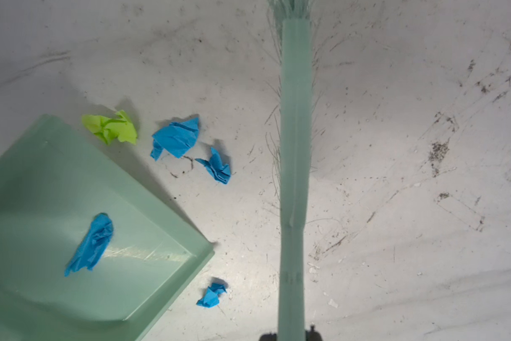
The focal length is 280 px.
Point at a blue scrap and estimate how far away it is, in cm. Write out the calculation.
Position in the image: (92, 247)
Edges: (79, 269), (108, 217)
Size in pixels = √((108 − 79)² + (269 − 217)²) = 60 px
Physical size ≈ 4.3 cm
Distance from the camera = focal length × physical size ÷ size in pixels = 280 × 4.3 ÷ 60 = 20.1 cm
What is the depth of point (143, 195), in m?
0.226
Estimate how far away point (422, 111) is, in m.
0.232
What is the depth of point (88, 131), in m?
0.220
